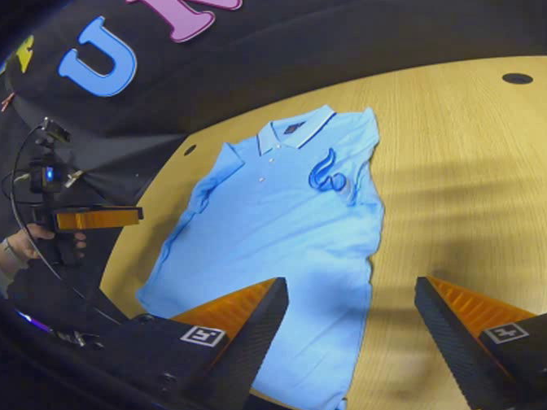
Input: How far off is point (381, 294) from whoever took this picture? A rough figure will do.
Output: The estimated depth of point (381, 294) from the camera is 0.20 metres.
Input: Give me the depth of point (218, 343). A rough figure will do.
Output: In this image, the depth of point (218, 343) is roughly 0.08 metres.
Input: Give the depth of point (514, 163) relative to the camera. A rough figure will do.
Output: The depth of point (514, 163) is 0.17 metres.
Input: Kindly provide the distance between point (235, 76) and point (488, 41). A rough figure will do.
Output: The straight-line distance between point (235, 76) and point (488, 41) is 0.61 metres.
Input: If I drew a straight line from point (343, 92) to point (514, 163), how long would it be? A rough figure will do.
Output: The 3D distance between point (343, 92) and point (514, 163) comes to 0.40 metres.
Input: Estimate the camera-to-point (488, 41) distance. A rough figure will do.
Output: The depth of point (488, 41) is 0.23 metres.
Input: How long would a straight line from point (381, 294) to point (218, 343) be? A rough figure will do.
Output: Point (381, 294) and point (218, 343) sit about 0.18 metres from each other.
